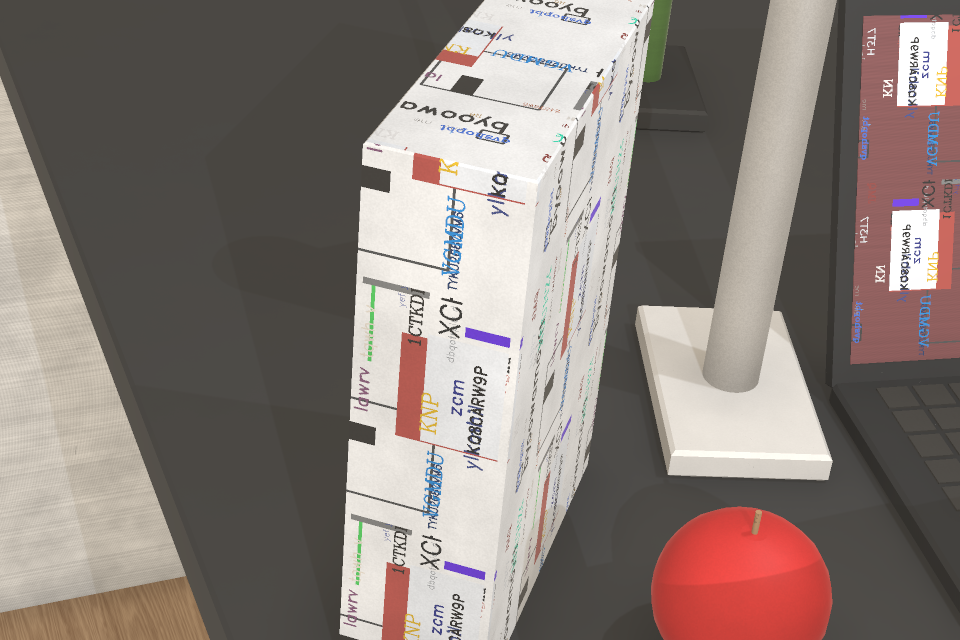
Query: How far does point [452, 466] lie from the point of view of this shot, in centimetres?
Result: 62.2 centimetres
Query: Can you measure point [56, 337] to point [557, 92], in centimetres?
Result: 123.8 centimetres
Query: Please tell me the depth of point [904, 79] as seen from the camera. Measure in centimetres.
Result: 83.5 centimetres
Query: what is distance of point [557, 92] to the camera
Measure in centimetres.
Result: 60.5 centimetres
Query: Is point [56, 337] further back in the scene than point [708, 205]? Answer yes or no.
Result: yes
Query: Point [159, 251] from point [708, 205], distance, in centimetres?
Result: 31.6 centimetres
